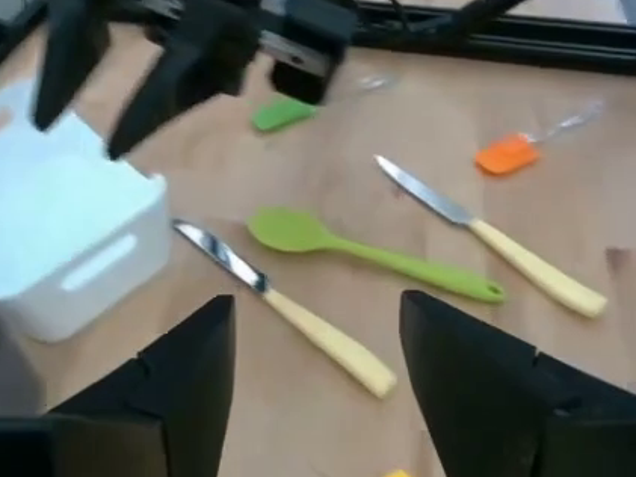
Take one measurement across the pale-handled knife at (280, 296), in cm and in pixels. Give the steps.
Physical span ≈ 19.8 cm
Endpoints: (194, 225), (392, 389)
Apparent span = sqrt((392 - 194)^2 + (389 - 225)^2) = 257 px
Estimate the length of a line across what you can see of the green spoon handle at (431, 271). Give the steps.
Physical span ≈ 12.8 cm
Endpoints: (336, 240), (504, 296)
Apparent span = sqrt((504 - 336)^2 + (296 - 240)^2) = 177 px
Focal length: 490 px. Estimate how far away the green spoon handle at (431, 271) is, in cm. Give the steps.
Depth = focal length * physical span / apparent span = 490 * 12.8 / 177 = 35.4 cm
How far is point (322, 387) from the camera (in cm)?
32.1
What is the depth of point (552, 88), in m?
0.52
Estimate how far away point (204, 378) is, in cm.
7.6
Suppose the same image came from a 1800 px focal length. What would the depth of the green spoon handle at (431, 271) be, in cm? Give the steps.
Depth = focal length * physical span / apparent span = 1800 * 12.8 / 177 = 130.2 cm
